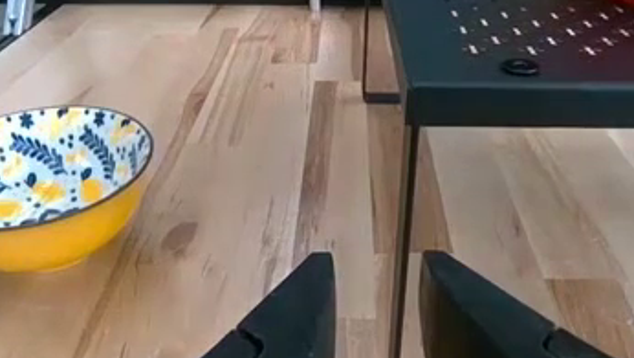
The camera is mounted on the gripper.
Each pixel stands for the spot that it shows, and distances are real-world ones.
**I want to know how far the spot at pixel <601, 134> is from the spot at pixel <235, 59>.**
around 328 millimeters

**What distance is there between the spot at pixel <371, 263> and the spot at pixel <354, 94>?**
around 216 millimeters

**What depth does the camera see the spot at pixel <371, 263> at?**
around 321 millimeters

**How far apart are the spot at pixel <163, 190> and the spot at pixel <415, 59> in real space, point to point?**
around 260 millimeters

